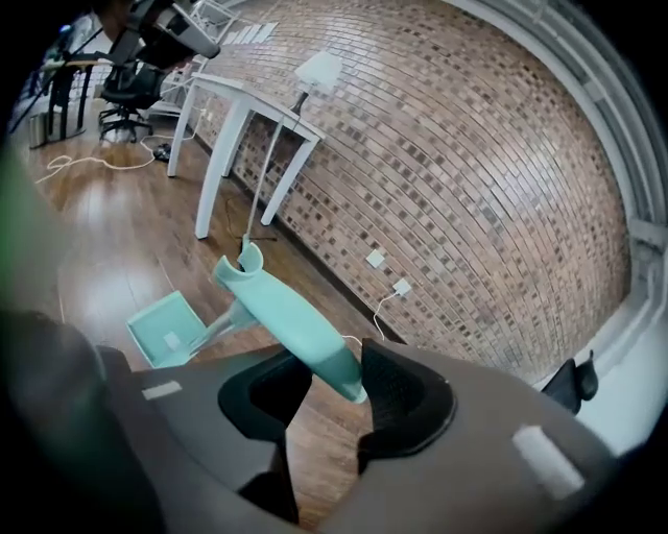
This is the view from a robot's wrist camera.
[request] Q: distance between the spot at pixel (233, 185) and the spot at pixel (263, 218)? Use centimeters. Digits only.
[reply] 57.6
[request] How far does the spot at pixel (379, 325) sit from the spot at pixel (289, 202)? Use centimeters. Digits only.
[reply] 116.8
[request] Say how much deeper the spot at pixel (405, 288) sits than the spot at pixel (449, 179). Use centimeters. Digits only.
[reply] 30.1
